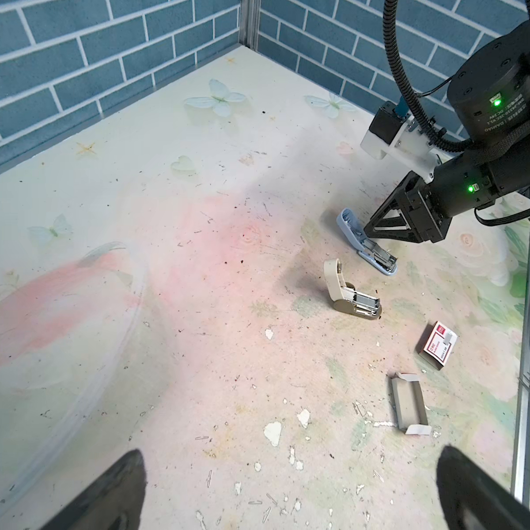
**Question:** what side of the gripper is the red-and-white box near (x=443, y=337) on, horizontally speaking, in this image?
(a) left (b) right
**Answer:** b

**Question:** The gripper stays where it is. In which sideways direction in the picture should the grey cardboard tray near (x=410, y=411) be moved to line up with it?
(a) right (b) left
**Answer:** b

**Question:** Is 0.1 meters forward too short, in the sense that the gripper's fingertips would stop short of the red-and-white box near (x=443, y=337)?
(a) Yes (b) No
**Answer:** a

